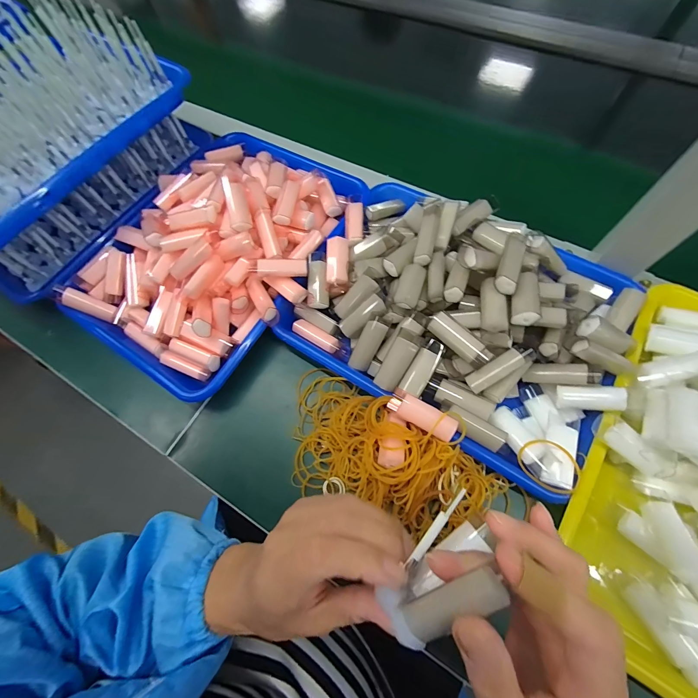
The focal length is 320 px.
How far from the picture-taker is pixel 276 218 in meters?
0.353

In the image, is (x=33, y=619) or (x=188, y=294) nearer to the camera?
(x=33, y=619)

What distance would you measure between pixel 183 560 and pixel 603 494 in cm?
36.5

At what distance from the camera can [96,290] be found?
0.375m

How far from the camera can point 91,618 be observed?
8.53 inches

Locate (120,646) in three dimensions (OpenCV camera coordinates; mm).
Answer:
(-156, 204, 221)

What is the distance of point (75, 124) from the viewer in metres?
0.362

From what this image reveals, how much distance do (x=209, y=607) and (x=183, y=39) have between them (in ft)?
6.189

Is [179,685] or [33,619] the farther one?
[33,619]

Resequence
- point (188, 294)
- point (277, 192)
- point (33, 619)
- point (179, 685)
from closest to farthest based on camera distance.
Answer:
1. point (179, 685)
2. point (33, 619)
3. point (188, 294)
4. point (277, 192)

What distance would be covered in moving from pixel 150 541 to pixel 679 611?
399 mm

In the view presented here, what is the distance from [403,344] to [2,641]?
13.06 inches

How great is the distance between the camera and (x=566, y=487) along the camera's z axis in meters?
0.259

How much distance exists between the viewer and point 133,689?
0.184 meters

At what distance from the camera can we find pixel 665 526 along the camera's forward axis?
0.246m

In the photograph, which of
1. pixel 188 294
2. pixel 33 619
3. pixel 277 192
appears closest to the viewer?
pixel 33 619

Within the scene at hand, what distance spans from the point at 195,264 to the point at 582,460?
407mm

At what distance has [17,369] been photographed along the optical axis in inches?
47.97

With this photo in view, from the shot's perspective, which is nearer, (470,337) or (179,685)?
(179,685)

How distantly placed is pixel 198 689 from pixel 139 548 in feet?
0.342

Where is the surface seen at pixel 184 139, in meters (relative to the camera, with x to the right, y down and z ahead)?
(-0.231, -0.293, 0.451)

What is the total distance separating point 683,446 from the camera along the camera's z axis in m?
0.238

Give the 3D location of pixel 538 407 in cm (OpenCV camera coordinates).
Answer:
(17.7, 5.4, 30.1)
